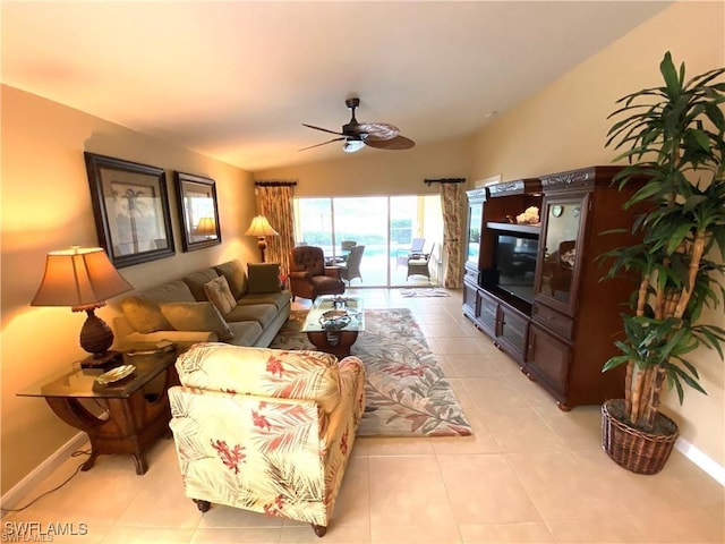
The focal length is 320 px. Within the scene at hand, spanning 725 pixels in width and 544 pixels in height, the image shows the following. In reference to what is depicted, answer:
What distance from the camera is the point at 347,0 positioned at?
5.45 feet

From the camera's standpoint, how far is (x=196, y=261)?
4121 millimetres

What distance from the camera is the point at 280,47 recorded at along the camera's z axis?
6.52 feet

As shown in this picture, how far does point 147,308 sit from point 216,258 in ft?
7.04

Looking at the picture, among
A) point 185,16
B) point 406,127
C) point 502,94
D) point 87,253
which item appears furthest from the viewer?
point 406,127

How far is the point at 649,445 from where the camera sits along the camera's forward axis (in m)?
1.91

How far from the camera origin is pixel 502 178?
4988 millimetres

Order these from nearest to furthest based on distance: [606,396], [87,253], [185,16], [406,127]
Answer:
1. [185,16]
2. [87,253]
3. [606,396]
4. [406,127]

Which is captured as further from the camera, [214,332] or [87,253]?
[214,332]

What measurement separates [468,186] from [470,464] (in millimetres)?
5305

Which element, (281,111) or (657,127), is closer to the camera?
(657,127)

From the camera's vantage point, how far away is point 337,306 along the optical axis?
13.3ft

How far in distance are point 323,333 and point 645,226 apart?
9.02ft

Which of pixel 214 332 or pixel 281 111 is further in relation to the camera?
pixel 281 111

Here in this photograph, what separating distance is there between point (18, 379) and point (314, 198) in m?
5.28

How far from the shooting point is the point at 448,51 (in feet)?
8.02

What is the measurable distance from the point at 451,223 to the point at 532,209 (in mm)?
2938

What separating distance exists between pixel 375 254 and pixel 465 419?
5273 millimetres

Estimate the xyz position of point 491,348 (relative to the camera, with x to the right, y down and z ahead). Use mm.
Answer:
(1517, 902, 3758)

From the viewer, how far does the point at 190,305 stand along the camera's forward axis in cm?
265

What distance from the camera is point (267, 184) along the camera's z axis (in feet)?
20.5

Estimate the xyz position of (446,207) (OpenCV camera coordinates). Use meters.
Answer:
(1.68, -1.27, 6.34)

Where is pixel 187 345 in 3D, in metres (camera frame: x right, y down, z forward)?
(-1.35, 0.56, 2.45)
